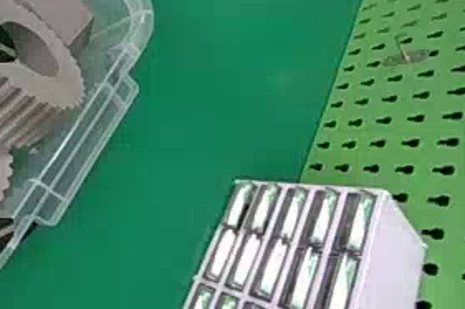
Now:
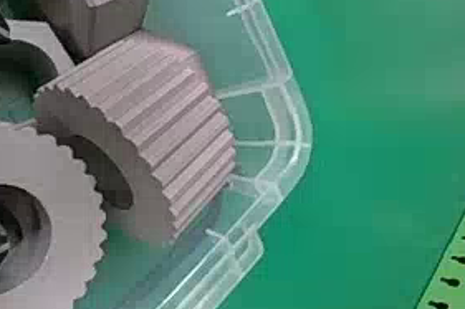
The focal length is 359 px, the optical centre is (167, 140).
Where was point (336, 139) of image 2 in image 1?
[216, 15]
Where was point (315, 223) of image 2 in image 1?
[214, 85]
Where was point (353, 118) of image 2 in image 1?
out of view
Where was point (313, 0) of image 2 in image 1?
out of view
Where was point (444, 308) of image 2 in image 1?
[335, 124]
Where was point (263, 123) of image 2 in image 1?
[119, 5]
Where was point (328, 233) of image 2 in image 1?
[228, 91]
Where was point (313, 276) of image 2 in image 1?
[224, 125]
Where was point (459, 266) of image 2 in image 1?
[342, 92]
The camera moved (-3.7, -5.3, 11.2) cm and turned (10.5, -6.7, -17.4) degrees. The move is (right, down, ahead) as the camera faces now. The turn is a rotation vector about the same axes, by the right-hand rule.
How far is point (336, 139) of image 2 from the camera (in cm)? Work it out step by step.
Same point in image 1: (216, 15)
Lens distortion: small
Without the rotation = (216, 15) rotated by (-10.5, 6.7, 17.4) degrees = (281, 108)
Disparity in x = 281 - 336 = -55 px
Pixels from centre = 281 - 167 = 114 px
Depth = (focal length * move right - pixels from centre * move ahead) / disparity = (359 * (-3.7) - 114 * 11.2) / (-55) = (-1328.3 - 1276.8) / (-55) = -2605.1 / (-55) = 47.4 cm
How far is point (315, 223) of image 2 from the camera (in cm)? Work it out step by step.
Same point in image 1: (214, 85)
Lens distortion: small
Without the rotation = (214, 85) rotated by (-10.5, 6.7, 17.4) degrees = (261, 173)
Disparity in x = 261 - 315 = -54 px
Pixels from centre = 261 - 167 = 94 px
Depth = (focal length * move right - pixels from centre * move ahead) / disparity = (359 * (-3.7) - 94 * 11.2) / (-54) = (-1328.3 - 1052.8) / (-54) = -2381.1 / (-54) = 44.1 cm
